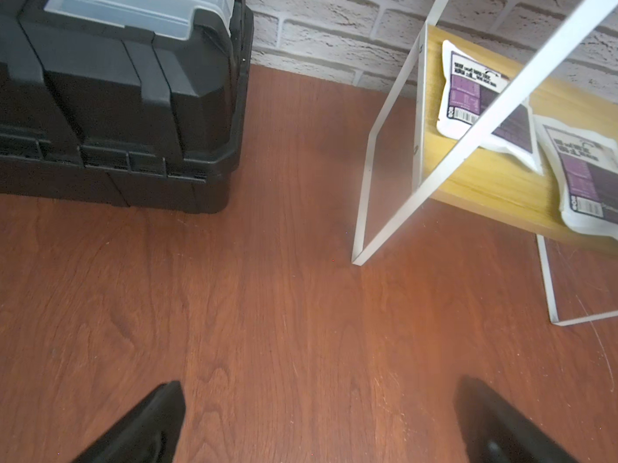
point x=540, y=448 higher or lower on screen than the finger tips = lower
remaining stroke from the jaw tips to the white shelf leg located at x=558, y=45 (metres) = 0.079
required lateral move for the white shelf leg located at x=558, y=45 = right
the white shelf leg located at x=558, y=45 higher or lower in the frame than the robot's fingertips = higher
